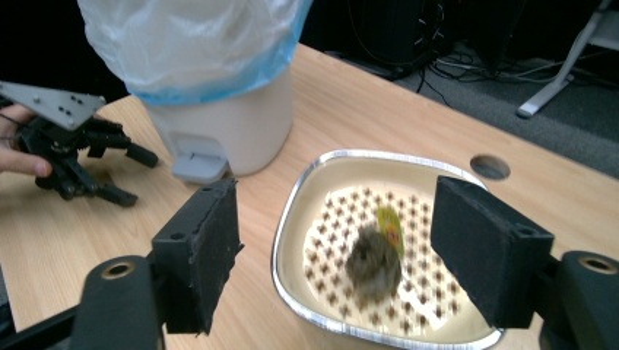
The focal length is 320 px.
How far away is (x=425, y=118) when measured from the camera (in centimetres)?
48.8

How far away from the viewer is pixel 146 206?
1.275 ft

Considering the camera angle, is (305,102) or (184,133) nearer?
(184,133)

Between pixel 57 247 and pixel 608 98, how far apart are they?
2.256 meters

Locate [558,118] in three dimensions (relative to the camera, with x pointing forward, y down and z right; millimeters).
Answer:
(1511, -275, 1204)

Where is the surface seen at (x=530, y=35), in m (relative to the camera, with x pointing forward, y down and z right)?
(1.757, -0.785, 1.245)

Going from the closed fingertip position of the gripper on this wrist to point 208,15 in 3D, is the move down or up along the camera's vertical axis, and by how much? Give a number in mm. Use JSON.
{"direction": "up", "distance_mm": 149}

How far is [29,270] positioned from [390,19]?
5.515ft

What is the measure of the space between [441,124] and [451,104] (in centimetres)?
130.6

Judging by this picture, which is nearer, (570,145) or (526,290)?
(526,290)

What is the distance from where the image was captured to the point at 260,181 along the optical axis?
40.9cm

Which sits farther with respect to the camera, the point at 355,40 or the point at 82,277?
the point at 355,40

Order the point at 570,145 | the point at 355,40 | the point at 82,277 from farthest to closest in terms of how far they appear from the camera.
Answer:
the point at 355,40
the point at 570,145
the point at 82,277

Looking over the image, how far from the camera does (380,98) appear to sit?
1.739 ft

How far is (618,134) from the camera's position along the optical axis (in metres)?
1.419

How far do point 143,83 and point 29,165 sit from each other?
160 mm

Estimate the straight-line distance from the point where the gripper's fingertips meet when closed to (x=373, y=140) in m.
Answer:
0.358

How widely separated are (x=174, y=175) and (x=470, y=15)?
2.046 meters

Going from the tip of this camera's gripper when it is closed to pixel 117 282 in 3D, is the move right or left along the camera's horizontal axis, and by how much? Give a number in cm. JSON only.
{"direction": "left", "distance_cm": 4.5}

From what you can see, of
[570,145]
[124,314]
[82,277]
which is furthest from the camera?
[570,145]

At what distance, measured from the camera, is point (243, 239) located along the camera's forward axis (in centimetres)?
35.0

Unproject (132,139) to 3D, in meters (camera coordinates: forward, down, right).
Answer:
(0.482, -0.056, -0.269)

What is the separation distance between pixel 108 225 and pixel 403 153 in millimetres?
381

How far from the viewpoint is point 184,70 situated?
1.015ft

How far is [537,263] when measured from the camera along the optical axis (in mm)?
68

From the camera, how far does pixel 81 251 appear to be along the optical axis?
347 mm

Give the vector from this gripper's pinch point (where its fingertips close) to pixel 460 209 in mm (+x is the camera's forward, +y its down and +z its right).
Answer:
(-26, 1, 33)
